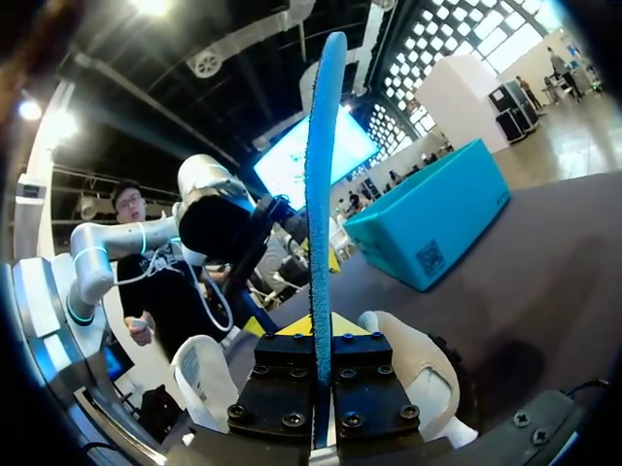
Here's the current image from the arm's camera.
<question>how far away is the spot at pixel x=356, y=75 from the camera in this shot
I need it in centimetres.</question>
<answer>About 532.1 centimetres.</answer>
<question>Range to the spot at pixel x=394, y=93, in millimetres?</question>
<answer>5688 millimetres.</answer>
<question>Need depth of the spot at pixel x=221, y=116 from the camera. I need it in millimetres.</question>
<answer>Approximately 4614 millimetres.</answer>
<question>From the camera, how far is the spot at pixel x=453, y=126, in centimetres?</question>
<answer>Around 437.2 centimetres.</answer>
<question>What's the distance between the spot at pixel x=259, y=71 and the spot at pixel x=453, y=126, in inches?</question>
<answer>My estimate is 221.3 inches.</answer>
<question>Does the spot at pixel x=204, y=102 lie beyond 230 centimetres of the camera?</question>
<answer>yes</answer>
